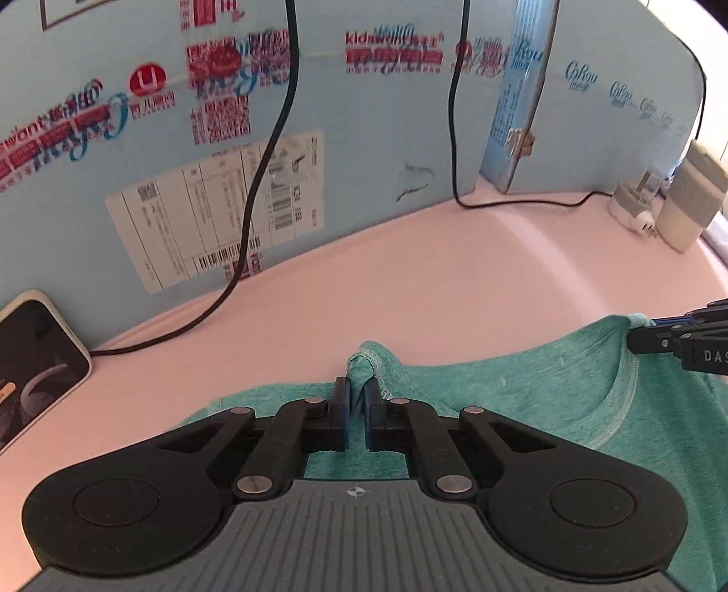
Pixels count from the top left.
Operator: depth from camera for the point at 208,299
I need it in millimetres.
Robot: 213 mm, roughly.
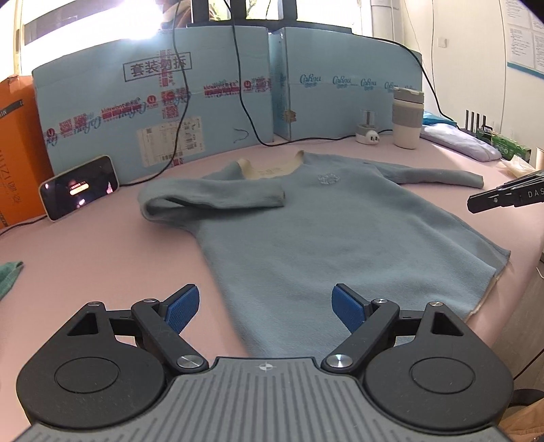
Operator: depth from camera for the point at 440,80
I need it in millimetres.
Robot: 1445 mm, roughly.
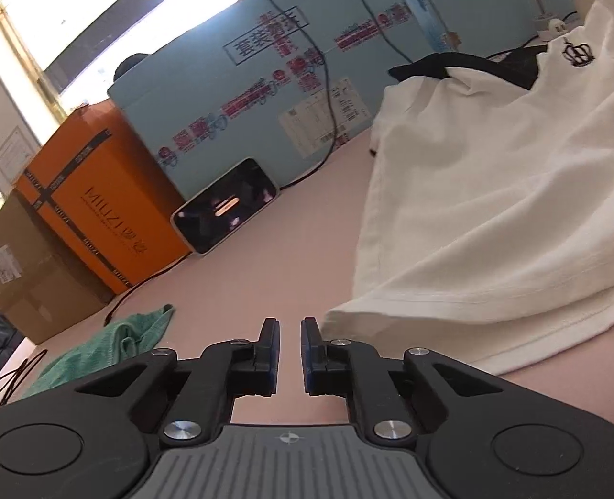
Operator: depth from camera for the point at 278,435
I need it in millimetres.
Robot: 60 mm, roughly.
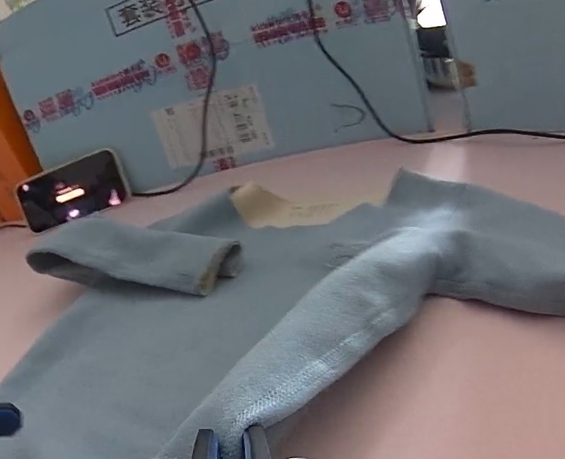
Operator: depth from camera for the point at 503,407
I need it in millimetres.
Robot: 187 mm, roughly.
